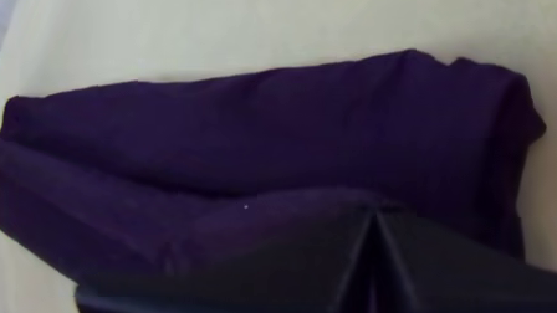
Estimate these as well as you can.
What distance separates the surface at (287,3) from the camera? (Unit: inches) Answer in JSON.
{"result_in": 11.2}
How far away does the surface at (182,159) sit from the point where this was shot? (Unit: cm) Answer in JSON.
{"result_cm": 28.9}
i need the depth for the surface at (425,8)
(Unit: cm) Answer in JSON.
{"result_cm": 22.4}
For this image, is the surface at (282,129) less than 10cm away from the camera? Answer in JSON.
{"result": false}
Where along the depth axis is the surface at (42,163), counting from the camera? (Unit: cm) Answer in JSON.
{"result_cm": 38.7}
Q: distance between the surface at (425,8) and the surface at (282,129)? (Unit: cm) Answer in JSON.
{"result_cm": 10.9}
